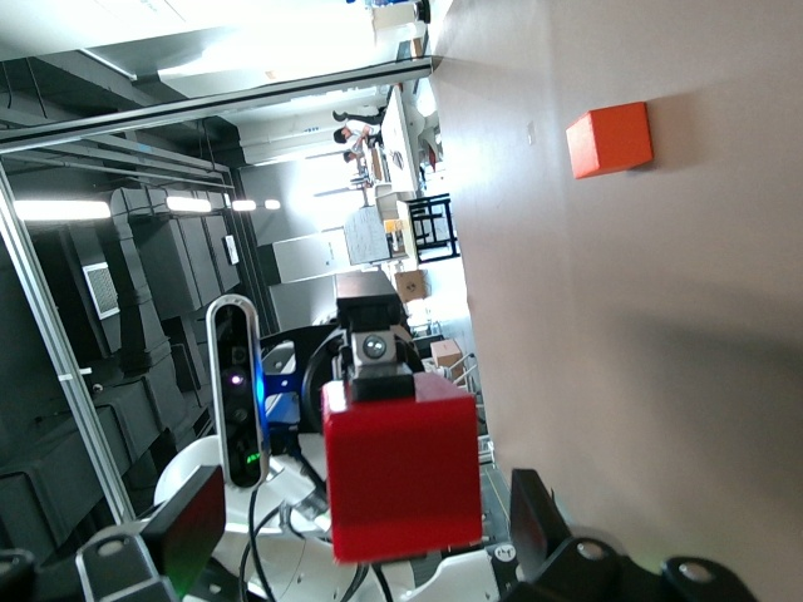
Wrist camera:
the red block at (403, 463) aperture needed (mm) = 49
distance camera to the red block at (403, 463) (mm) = 160
